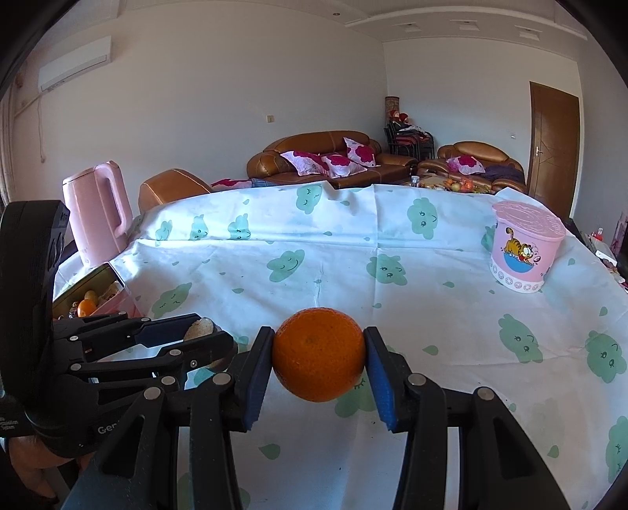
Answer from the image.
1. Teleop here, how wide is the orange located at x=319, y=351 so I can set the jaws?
My estimate is 4.1 cm.
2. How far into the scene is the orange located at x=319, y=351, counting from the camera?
I'd estimate 9.7 cm.
